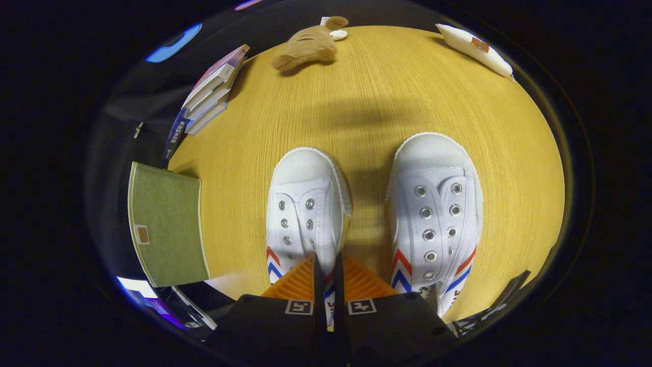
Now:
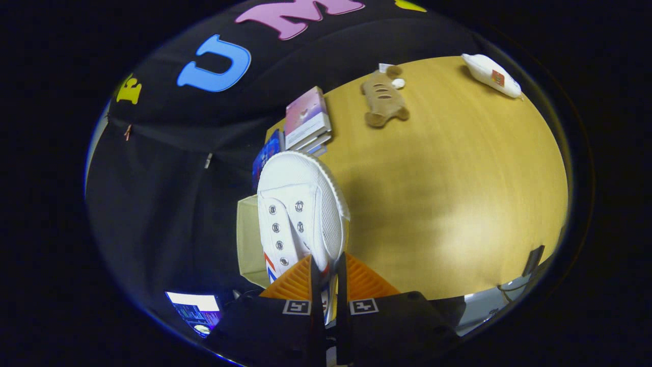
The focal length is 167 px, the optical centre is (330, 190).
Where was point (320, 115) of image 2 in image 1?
[223, 66]
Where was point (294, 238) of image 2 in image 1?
moved
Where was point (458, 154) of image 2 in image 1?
[403, 104]
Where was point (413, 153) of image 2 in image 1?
[324, 101]
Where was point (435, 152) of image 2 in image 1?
[361, 100]
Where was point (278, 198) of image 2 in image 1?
moved
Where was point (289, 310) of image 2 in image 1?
on the gripper
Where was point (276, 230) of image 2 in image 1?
moved
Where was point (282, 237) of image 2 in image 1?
moved
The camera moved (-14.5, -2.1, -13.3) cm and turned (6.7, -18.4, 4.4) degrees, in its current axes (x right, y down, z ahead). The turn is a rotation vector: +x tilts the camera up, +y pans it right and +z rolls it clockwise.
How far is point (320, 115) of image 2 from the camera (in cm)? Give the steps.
Same point in image 1: (223, 66)
Lens distortion: too large to triangulate
Depth by eye: about 43.3 cm
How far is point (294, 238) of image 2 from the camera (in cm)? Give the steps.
Same point in image 1: it moved, so can't triangulate
Depth by eye: about 13.9 cm
